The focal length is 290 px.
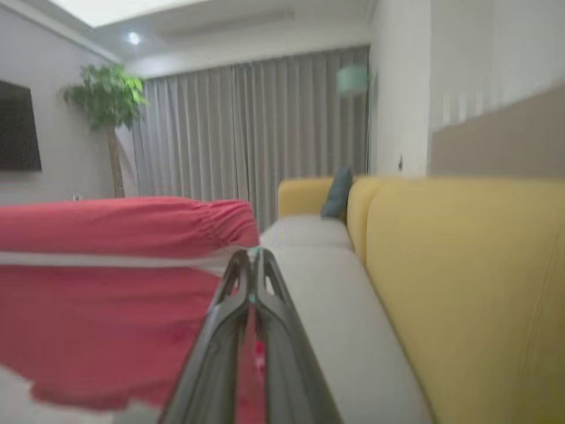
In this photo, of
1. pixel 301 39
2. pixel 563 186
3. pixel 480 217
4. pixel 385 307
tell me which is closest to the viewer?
pixel 563 186

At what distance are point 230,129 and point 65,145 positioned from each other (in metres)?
1.828

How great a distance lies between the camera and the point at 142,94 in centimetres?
324.2

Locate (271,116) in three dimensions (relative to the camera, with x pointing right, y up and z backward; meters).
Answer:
(-0.147, 1.145, -3.620)

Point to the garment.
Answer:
[49, 294]

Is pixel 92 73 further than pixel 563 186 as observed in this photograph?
Yes

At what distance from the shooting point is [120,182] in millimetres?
3190

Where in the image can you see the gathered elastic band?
[225,224]

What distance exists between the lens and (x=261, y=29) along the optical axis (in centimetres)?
347.0

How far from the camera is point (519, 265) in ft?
1.148

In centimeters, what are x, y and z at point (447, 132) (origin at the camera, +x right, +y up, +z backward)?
(69.8, 33.4, -133.9)

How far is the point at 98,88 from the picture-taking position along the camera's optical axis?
2.819 m

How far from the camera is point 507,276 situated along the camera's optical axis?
360mm

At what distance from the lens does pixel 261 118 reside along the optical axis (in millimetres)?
3634

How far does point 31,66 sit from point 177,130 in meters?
1.647

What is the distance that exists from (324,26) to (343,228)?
257.8cm

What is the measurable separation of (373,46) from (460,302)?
3.354 metres

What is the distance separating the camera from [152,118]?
3773 mm

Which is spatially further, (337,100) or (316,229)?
(337,100)
